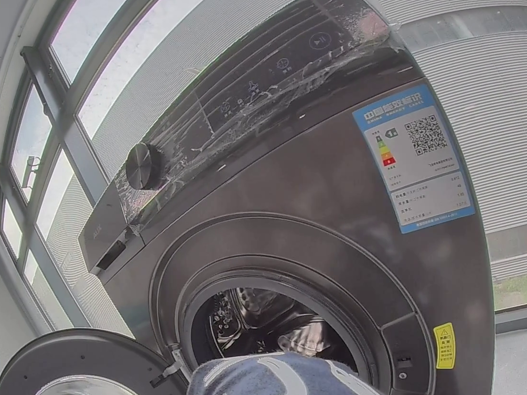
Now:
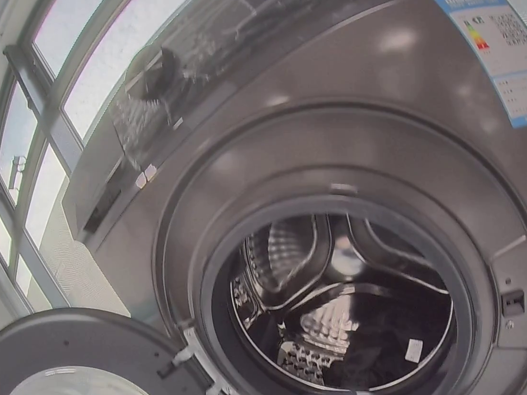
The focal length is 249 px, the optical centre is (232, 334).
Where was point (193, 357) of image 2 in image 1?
[179, 371]
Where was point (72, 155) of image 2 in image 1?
[83, 161]
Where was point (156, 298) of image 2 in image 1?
[152, 326]
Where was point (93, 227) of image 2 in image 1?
[104, 265]
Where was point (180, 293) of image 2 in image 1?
[169, 324]
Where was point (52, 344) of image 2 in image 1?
[71, 357]
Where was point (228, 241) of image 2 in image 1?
[200, 296]
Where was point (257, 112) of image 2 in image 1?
[216, 215]
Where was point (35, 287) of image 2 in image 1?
[41, 279]
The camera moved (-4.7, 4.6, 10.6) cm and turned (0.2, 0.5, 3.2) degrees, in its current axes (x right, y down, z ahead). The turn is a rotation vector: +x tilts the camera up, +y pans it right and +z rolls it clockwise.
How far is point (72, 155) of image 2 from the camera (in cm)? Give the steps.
Same point in image 1: (83, 161)
Lens distortion: too large to triangulate
Depth by eye ≈ 106.0 cm
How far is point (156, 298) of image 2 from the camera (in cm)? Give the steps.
Same point in image 1: (152, 326)
Lens distortion: small
Corrected for the turn = (152, 326) rotated by (-0.2, -0.5, -3.2) degrees = (149, 331)
Parallax in y = 331 - 298 = 33 px
Pixels from centre = 331 - 334 = -3 px
Depth = (focal length · move down - pixels from centre · move ahead) / parallax = (249 · 4.6 - (-3) · 10.6) / 33 = (1145.4 - (-31.8)) / 33 = 1177.2 / 33 = 35.7 cm
